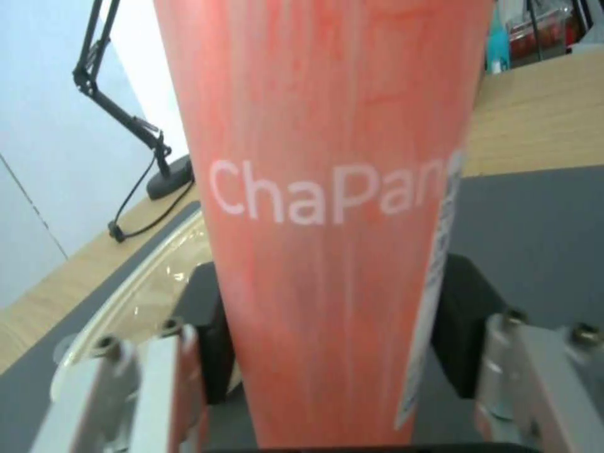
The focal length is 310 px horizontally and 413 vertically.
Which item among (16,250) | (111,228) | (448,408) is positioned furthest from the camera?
(16,250)

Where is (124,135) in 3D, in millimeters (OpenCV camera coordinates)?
(-632, -240, 1075)

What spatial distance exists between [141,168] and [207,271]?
3.845 feet

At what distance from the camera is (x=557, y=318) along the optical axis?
16.9cm

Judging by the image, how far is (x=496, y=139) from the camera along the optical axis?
0.330m

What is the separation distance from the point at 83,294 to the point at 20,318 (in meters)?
0.134

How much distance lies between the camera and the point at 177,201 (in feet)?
2.060

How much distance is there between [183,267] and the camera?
0.892 ft

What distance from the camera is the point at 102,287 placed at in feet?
1.512

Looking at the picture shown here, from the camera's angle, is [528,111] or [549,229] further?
[528,111]

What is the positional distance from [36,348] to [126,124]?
1.492 ft

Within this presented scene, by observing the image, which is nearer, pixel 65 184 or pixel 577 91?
pixel 577 91

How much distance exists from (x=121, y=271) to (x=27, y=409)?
0.191m

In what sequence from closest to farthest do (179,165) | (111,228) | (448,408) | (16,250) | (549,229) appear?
(448,408) → (549,229) → (111,228) → (179,165) → (16,250)

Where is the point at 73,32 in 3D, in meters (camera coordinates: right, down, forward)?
(-0.729, -0.461, 0.963)

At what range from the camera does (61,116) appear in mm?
971

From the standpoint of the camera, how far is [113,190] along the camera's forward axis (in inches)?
42.52

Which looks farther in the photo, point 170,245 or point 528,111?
point 528,111

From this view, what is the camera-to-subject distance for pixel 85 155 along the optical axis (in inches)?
40.16

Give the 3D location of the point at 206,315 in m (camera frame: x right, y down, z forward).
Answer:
(-0.028, 0.020, 0.090)

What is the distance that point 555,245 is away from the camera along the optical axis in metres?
0.204

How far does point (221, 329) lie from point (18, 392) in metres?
0.400

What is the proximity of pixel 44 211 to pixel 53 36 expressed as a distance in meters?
0.410
